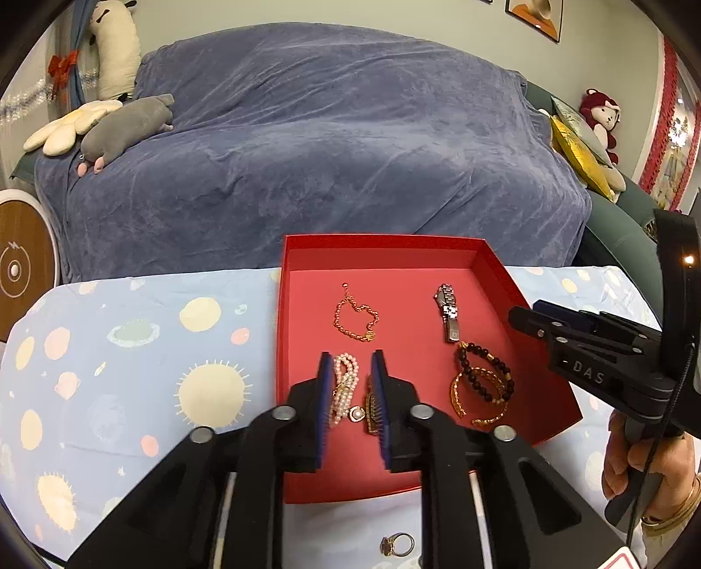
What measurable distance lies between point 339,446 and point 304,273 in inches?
7.49

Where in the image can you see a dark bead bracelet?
(484, 372)

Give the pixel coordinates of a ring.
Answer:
(398, 544)

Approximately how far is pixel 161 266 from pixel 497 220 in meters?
1.110

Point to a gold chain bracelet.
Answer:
[356,317]

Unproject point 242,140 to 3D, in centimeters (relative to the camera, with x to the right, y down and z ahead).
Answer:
(-33.1, -46.1, 67.0)

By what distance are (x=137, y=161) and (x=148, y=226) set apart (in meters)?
0.224

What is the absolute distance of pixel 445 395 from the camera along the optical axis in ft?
0.720

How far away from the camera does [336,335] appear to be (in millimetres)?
253

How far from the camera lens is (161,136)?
27.19 inches

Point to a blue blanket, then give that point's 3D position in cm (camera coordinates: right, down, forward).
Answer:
(329, 131), at (-7.2, -50.1, 72.4)

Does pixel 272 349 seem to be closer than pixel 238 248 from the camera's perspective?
Yes

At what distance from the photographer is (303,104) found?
82.0 cm

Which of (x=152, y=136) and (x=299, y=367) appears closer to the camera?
(x=299, y=367)

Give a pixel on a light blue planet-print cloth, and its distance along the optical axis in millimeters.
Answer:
(131, 350), 206 millimeters

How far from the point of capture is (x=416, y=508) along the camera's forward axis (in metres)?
0.150

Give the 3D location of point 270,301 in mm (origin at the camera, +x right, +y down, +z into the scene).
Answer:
(-86, 8, 275)

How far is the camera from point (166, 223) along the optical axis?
2.109ft

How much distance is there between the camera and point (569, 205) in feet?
2.627

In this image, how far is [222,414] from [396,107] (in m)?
1.115

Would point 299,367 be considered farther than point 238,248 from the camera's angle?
No

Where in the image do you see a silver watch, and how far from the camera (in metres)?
[448,308], 0.278 metres

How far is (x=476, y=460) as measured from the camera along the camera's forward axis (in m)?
0.062
